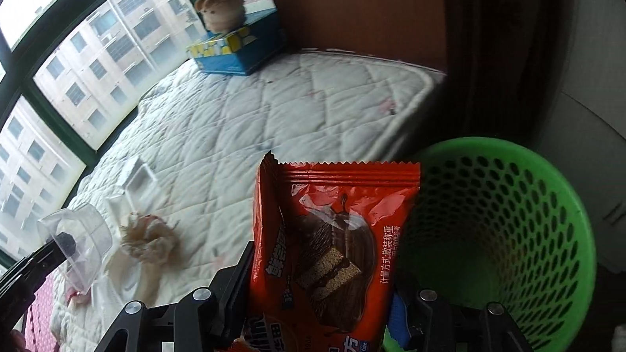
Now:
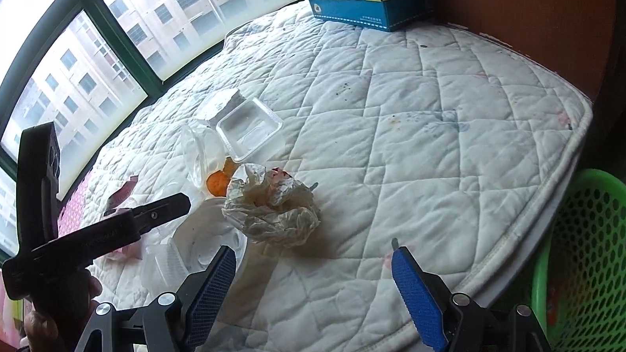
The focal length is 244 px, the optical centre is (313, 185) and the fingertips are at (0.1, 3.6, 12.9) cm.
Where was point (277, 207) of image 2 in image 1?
[146, 239]
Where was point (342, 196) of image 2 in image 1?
[191, 226]
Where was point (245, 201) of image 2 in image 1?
[130, 238]
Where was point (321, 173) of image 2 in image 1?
[182, 212]
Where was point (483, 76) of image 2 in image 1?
[309, 95]
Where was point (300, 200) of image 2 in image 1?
[159, 233]
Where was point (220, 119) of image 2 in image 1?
[127, 184]
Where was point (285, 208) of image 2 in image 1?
[151, 239]
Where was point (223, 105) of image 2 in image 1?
[130, 171]
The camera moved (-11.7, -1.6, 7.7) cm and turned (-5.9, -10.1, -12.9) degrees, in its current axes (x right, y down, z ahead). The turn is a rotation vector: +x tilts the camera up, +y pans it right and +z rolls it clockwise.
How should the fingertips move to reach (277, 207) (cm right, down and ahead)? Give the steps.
Match in image 1: (146, 239)
Lens distortion: too large to triangulate
Estimated depth ≈ 15.7 cm
Right of the camera = (x - centre x) · depth / focal length = (277 - 313) · 15.7 / 244 = -2.3 cm
Down from the camera = (y - centre y) · depth / focal length = (207 - 185) · 15.7 / 244 = 1.4 cm
From the fingertips = (right, down, depth) - fingertips = (-2.3, 1.4, 15.7) - (0.1, 3.6, 12.9) = (-2.4, -2.2, 2.8) cm
Between the fingers? no
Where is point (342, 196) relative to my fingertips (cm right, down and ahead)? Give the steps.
Match in image 1: (191, 226)
Lens distortion: too large to triangulate
Estimated depth ≈ 18.9 cm
Right of the camera = (x - centre x) · depth / focal length = (342 - 313) · 18.9 / 244 = 2.2 cm
Down from the camera = (y - centre y) · depth / focal length = (196 - 185) · 18.9 / 244 = 0.9 cm
From the fingertips = (right, down, depth) - fingertips = (2.2, 0.9, 18.9) - (0.1, 3.6, 12.9) = (2.1, -2.7, 6.0) cm
Between the fingers? no
